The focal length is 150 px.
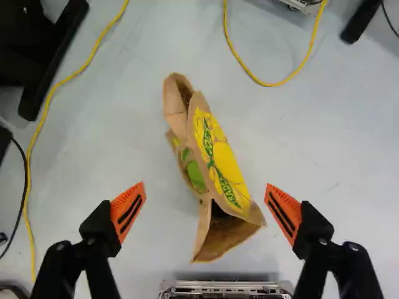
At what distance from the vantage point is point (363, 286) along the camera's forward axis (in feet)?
0.25

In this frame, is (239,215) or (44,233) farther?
(44,233)

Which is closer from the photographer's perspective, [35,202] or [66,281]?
[66,281]

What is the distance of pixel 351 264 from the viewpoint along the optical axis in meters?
0.09

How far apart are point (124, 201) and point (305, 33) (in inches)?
34.43

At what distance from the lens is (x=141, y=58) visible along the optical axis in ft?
2.11

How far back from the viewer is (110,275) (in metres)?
0.09

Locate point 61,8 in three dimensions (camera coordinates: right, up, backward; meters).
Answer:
(-0.679, 0.700, -0.649)

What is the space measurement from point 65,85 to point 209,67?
2.160 feet

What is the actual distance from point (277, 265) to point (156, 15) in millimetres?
1233

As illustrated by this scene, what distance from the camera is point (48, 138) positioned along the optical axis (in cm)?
68.2

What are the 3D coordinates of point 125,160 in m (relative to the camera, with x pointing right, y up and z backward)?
(-0.361, -0.022, -0.676)

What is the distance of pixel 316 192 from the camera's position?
0.65 m

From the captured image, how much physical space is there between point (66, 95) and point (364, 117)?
1.32m

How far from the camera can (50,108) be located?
67.2cm

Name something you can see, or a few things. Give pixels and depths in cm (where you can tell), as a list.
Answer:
- yellow cable [43, 118]
- bag [219, 163]: 47.9 cm

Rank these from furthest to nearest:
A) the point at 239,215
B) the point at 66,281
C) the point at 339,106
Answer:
the point at 339,106 > the point at 239,215 > the point at 66,281

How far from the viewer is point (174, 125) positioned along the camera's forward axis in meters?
0.38
